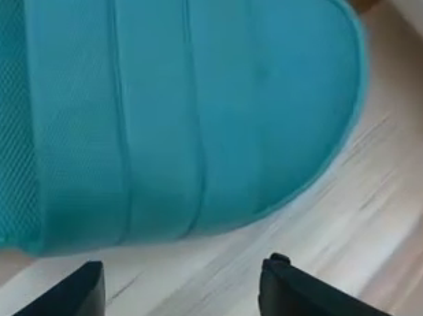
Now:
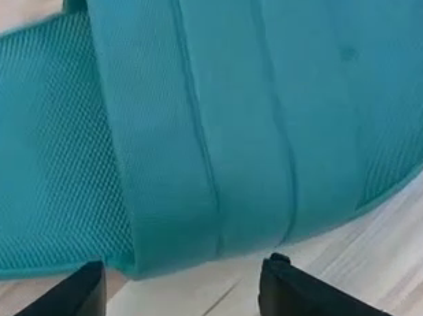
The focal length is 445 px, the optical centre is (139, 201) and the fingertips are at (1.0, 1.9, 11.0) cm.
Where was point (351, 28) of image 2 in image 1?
[264, 51]
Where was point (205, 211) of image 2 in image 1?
[116, 197]
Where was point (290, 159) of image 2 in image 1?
[202, 157]
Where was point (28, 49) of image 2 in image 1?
out of view
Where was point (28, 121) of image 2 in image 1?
out of view
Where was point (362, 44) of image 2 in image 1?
[272, 67]
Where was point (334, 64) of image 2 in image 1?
[247, 80]
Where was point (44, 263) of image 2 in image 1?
out of view
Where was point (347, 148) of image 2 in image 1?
[252, 154]
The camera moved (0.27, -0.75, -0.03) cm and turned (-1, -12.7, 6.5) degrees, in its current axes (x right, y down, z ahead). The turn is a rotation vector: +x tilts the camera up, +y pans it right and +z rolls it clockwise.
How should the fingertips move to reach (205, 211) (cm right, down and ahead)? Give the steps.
Match in image 1: (116, 197)
Lens distortion: small
Corrected for the turn = (116, 197) rotated by (1, 12.7, -6.5) degrees = (214, 186)
Parallax in y = 186 - 211 = -25 px
Pixels from centre = 186 - 201 = -15 px
Depth = (focal length * move down - pixels from centre * move ahead) / parallax = (445 * (-0.75) - (-15) * (-0.03)) / (-25) = (-333.75 - 0.45) / (-25) = -334.2 / (-25) = 13.4 cm
Right of the camera = (x - centre x) * depth / focal length = (205 - 139) * 13.4 / 445 = 2.0 cm
Down from the camera = (y - centre y) * depth / focal length = (211 - 201) * 13.4 / 445 = 0.3 cm
From the fingertips = (right, down, depth) - fingertips = (2.0, 0.3, 13.4) - (1.0, 1.9, 11.0) = (1.0, -1.6, 2.4) cm
Between the fingers? no
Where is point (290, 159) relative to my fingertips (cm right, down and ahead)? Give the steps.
Match in image 1: (202, 157)
Lens distortion: small
Corrected for the turn = (202, 157) rotated by (1, 12.7, -6.5) degrees = (301, 133)
Parallax in y = 133 - 159 = -26 px
Pixels from centre = 133 - 201 = -68 px
Depth = (focal length * move down - pixels from centre * move ahead) / parallax = (445 * (-0.75) - (-68) * (-0.03)) / (-26) = (-333.75 - 2.04) / (-26) = -335.79 / (-26) = 12.9 cm
Right of the camera = (x - centre x) * depth / focal length = (290 - 139) * 12.9 / 445 = 4.4 cm
Down from the camera = (y - centre y) * depth / focal length = (159 - 201) * 12.9 / 445 = -1.2 cm
From the fingertips = (right, down, depth) - fingertips = (4.4, -1.2, 12.9) - (1.0, 1.9, 11.0) = (3.4, -3.1, 1.9) cm
Between the fingers? no
